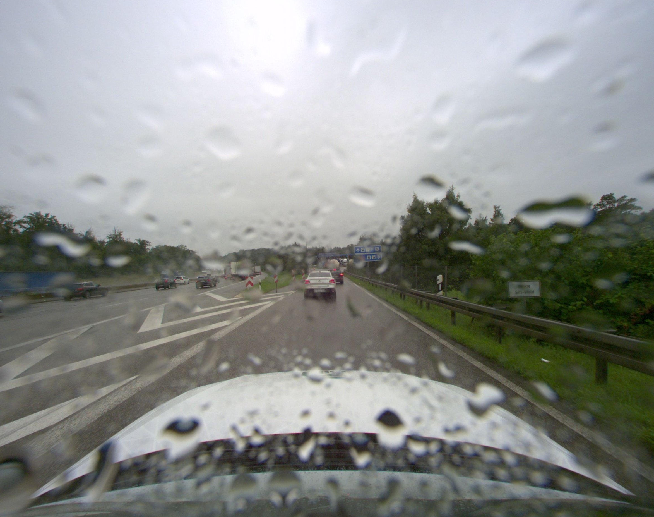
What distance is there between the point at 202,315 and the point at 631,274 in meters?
11.2

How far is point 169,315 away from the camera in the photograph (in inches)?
383

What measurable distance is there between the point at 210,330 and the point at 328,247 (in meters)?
47.8

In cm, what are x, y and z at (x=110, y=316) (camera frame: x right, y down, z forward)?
(-885, 233, 1073)

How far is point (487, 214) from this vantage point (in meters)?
18.0

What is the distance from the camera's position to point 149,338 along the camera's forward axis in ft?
20.3

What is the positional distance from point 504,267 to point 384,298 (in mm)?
7371

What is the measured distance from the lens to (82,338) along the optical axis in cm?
656

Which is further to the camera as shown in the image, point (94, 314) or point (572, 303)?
point (94, 314)

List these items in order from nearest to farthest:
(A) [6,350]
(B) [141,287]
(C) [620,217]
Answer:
(A) [6,350], (B) [141,287], (C) [620,217]

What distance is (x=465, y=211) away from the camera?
66.5 feet

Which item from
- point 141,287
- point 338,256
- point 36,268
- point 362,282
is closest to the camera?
point 362,282

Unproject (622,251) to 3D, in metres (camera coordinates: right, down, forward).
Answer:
(5.89, -0.12, 5.58)

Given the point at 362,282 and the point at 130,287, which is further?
the point at 130,287

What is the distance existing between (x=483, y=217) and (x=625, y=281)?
13659mm

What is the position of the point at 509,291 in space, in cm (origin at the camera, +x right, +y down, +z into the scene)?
(358, 64, 543)

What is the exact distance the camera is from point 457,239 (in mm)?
17384

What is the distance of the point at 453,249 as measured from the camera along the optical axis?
57.8 feet

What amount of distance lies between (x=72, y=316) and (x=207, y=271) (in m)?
19.2

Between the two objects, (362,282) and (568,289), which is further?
(362,282)

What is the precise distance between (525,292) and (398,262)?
48.8 ft

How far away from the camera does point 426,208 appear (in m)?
20.0

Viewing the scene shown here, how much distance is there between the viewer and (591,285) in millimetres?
5400
